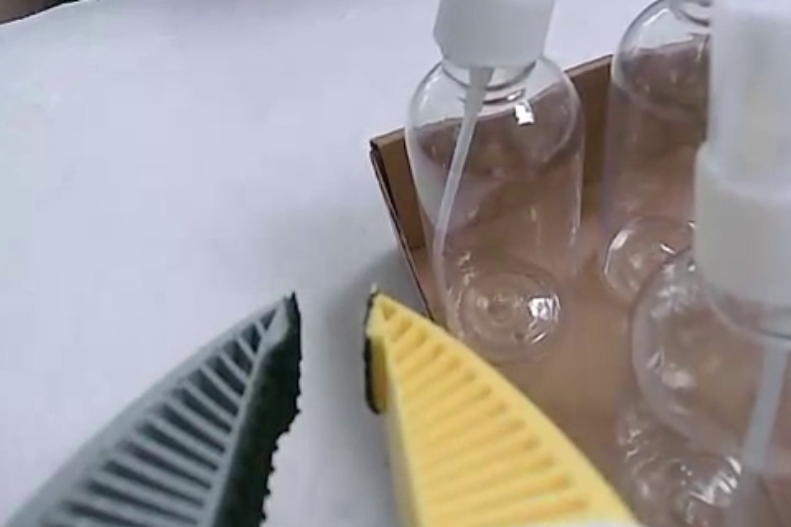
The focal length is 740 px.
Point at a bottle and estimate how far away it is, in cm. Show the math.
Location: (495, 127)
Edge pixels: (419, 86), (572, 87)
Span in the image = √((572 − 419)² + (87 − 86)²) = 153 px
Actual span ≈ 3.4 cm
Distance = focal length × actual span ÷ span in the image = 740 × 3.4 ÷ 153 = 16.4 cm
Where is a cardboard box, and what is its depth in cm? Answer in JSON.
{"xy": [575, 382], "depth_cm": 21.7}
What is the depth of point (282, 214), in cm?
27.8
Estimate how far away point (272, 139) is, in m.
0.31
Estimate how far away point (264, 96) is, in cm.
32.7
